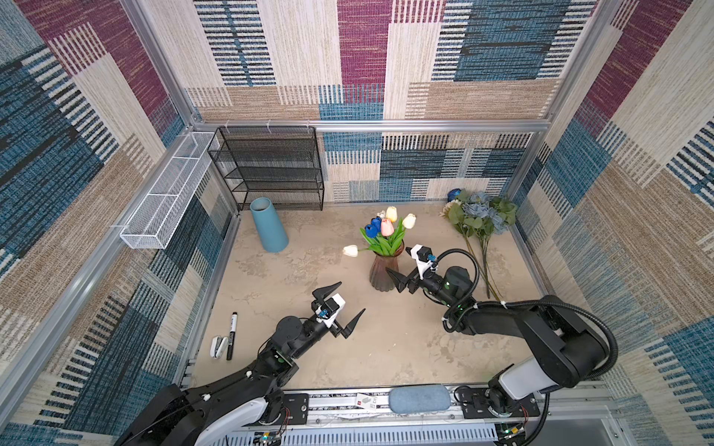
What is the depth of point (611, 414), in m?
0.748
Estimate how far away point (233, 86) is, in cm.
87.2
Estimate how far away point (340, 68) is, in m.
0.838
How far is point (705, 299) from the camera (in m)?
0.548
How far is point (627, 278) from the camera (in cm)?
70.8
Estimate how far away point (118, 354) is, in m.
0.656
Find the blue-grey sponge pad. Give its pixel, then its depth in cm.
(407, 398), 73.5 cm
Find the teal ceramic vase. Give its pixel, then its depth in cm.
(274, 238), 105.0 cm
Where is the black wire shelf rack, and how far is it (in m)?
(281, 166), 1.121 m
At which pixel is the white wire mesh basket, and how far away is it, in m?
(154, 223), 0.716 m
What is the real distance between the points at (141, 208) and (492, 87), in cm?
106.2
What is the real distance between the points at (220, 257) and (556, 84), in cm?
133.1
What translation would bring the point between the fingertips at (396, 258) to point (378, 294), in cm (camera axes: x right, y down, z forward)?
-4.7, 13.6, 11.1
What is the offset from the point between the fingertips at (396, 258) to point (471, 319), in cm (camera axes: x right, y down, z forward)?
15.2, 12.4, -18.9
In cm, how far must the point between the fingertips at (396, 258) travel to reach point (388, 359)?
30.2
